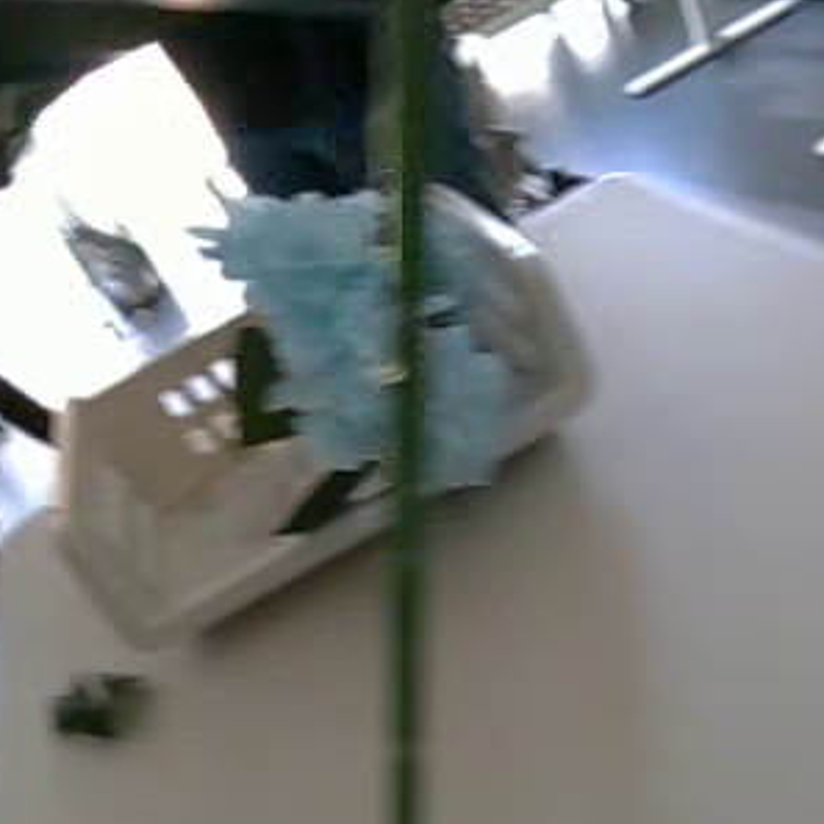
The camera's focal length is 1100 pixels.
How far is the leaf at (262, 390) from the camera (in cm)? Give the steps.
Physical size ≈ 7.9 cm
Edges: (257, 328), (267, 441)
Size in the image = √((267 - 257)² + (441 - 328)²) = 113 px
Distance = focal length · physical size / size in the image = 1100 · 7.9 / 113 = 76.9 cm
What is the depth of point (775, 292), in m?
0.78
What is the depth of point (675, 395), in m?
0.73
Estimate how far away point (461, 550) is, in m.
0.70
